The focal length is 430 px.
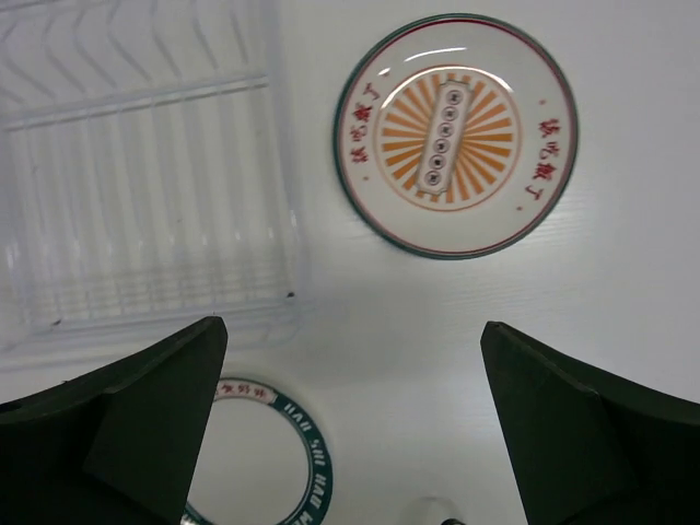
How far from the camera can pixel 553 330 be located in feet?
1.225

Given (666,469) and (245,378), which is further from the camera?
(245,378)

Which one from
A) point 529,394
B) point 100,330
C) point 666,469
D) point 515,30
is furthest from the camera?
point 100,330

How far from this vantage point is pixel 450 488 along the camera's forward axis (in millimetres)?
392

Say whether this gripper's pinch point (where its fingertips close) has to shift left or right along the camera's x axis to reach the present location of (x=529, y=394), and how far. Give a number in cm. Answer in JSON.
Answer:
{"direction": "right", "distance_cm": 4.6}

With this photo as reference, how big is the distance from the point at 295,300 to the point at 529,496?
303 millimetres

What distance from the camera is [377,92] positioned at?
1.225 feet

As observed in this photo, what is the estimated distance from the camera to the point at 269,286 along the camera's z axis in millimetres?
395

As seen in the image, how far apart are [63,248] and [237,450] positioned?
257 millimetres

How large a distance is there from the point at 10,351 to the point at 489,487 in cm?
48.2

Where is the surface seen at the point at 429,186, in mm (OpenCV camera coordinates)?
(62, -71, 375)

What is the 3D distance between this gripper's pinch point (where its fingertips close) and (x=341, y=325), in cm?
24.5

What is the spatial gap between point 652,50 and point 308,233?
32.5cm

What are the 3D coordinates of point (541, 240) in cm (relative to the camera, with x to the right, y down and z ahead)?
(15.8, -2.4, 36.9)

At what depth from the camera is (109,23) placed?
392mm

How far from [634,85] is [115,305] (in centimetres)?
50.4

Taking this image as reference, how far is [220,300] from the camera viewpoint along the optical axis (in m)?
0.400

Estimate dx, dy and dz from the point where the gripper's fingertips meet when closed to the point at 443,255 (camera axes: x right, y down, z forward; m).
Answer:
(0.077, -0.032, 0.226)

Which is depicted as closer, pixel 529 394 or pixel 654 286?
pixel 529 394

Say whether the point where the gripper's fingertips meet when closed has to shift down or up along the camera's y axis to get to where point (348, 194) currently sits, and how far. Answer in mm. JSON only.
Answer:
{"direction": "up", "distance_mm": 87}

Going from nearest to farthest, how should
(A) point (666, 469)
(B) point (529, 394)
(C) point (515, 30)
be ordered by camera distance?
(A) point (666, 469) → (B) point (529, 394) → (C) point (515, 30)

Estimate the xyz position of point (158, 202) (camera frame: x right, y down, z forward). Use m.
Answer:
(-0.187, -0.061, 0.399)

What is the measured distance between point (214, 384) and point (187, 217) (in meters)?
0.293

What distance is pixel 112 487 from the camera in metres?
0.081

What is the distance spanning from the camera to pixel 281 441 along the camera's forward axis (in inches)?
15.88

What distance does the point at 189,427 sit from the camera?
0.386 ft
